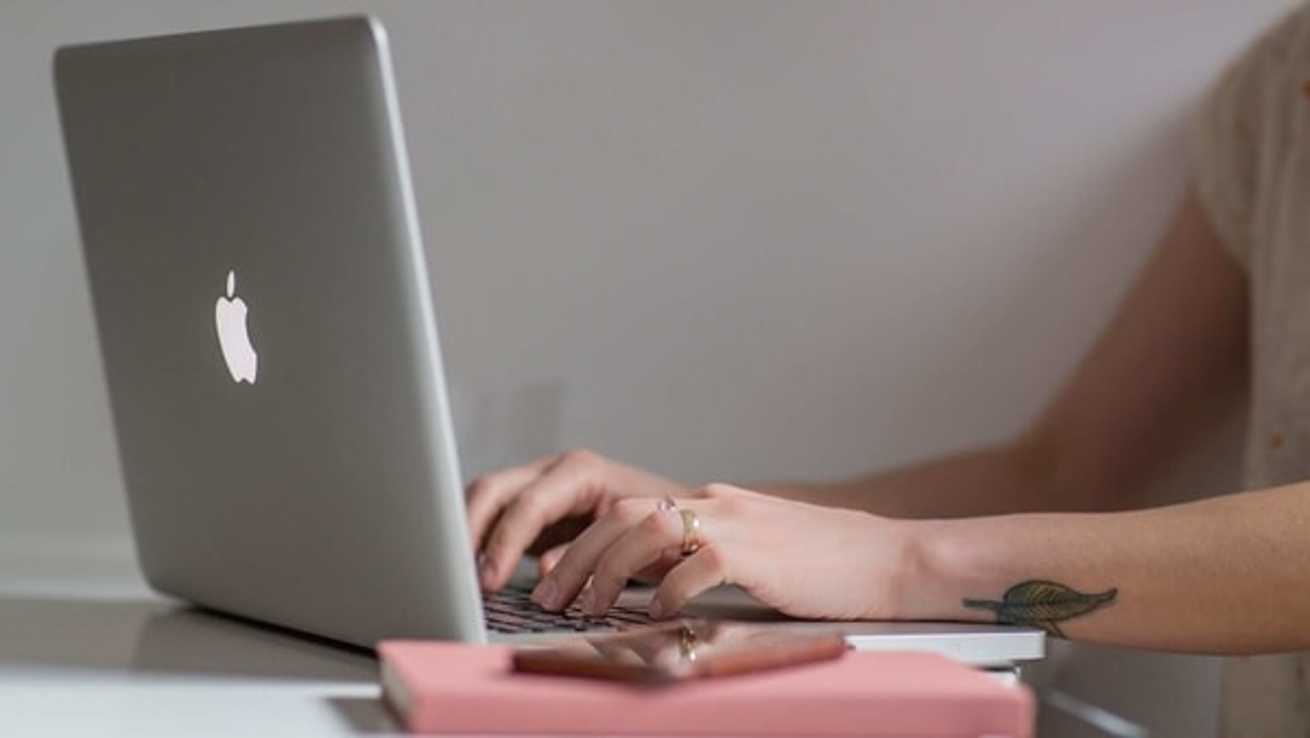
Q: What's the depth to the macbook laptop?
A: 4.5 ft.
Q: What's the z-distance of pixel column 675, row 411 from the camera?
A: 6.3 ft.
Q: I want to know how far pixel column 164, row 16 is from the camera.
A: 6.2 ft.
